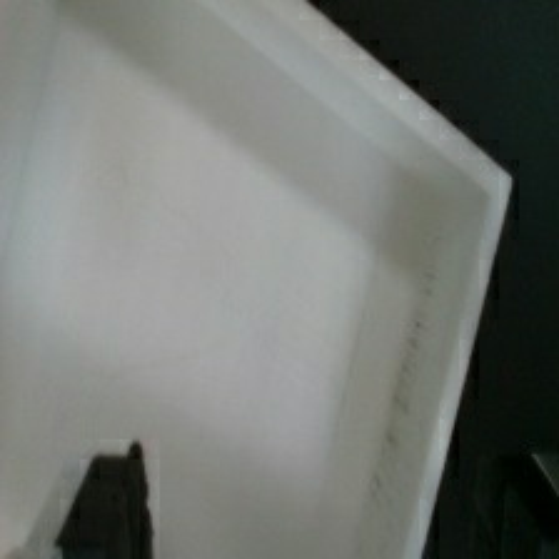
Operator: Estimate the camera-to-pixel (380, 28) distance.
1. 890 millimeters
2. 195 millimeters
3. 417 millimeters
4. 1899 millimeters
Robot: 2
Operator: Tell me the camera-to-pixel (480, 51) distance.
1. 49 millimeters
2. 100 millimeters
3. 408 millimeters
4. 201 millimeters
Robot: 4
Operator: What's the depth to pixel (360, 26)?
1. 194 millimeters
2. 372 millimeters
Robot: 1
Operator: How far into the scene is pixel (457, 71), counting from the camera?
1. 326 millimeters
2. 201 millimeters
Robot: 2
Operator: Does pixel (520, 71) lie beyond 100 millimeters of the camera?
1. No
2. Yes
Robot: 2
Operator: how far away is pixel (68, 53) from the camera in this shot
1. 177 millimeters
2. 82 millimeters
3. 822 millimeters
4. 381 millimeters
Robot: 1
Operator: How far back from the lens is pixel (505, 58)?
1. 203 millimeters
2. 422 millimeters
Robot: 1
